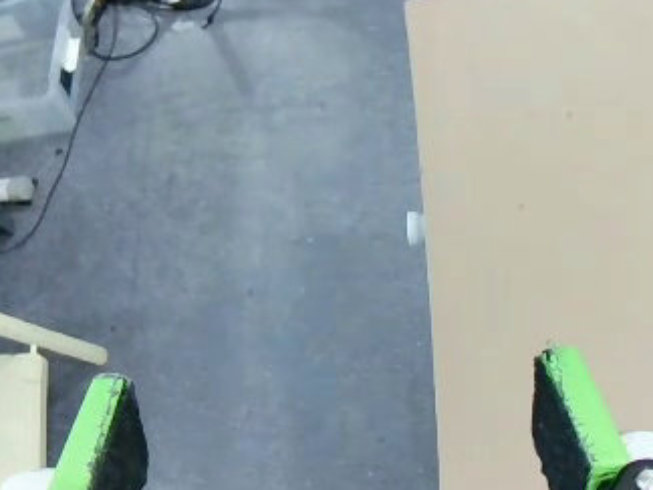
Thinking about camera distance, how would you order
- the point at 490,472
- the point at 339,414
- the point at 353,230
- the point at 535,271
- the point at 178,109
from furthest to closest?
the point at 178,109 > the point at 353,230 > the point at 339,414 > the point at 535,271 > the point at 490,472

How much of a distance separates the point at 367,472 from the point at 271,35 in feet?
3.57

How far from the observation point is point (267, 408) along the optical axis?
1.45 meters

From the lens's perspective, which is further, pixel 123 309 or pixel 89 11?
pixel 89 11

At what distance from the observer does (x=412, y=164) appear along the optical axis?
1.60 meters

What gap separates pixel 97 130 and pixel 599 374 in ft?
5.03

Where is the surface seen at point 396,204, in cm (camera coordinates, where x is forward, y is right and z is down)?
(157.3, 15.1, -8.6)

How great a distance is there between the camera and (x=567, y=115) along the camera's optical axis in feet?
1.91

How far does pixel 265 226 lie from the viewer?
160.0 centimetres

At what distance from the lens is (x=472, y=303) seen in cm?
53.7

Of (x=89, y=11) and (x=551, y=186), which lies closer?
(x=551, y=186)

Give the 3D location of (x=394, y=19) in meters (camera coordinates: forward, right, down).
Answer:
(1.758, 0.171, -0.561)

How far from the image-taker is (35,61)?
6.094ft

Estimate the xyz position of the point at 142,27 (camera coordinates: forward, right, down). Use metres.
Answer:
(1.881, -0.502, -0.588)

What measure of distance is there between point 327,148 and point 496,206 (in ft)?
3.65

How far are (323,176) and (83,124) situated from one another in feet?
2.15

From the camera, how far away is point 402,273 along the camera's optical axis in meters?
1.51

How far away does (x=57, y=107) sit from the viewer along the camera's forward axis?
5.552 ft

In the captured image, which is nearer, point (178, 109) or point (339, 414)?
point (339, 414)

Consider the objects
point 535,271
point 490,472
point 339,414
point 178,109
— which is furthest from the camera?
point 178,109

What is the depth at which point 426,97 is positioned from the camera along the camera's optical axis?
1.993 ft

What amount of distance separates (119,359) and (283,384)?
36.5 cm

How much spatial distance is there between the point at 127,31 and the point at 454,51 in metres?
1.48
